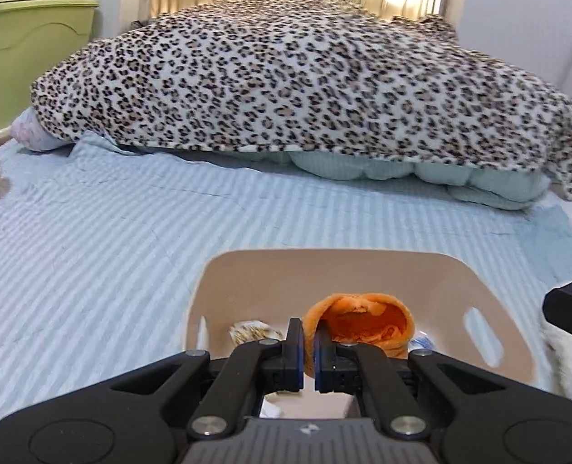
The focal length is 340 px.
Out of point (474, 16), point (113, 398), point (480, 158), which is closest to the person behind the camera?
point (113, 398)

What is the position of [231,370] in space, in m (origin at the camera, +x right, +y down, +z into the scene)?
(-0.015, 0.036, 0.083)

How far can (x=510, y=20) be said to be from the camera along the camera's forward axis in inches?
37.36

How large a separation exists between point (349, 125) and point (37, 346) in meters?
0.670

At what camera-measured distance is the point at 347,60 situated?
2.092 ft

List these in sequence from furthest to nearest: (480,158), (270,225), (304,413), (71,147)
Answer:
(71,147) → (480,158) → (270,225) → (304,413)

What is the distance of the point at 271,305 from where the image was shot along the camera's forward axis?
14.98 inches

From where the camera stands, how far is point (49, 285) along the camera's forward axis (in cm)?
39.2

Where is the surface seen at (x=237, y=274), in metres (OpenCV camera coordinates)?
(-0.051, 0.044, 0.352)

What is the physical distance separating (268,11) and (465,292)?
130.0 centimetres

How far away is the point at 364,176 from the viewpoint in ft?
2.596

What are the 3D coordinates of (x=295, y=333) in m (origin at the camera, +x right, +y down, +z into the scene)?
(0.003, 0.037, 0.120)

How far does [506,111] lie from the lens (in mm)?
601

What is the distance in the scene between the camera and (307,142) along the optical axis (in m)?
0.715

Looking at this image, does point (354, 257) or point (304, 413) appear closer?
point (304, 413)

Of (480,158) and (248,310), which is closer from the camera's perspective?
(248,310)

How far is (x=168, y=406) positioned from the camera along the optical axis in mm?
66

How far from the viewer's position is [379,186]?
2.575 ft

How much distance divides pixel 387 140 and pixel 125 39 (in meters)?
0.715

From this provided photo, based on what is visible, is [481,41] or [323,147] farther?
[481,41]

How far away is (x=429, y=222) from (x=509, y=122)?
305 millimetres

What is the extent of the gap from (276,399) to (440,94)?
646 millimetres

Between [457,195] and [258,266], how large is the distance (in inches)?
25.28
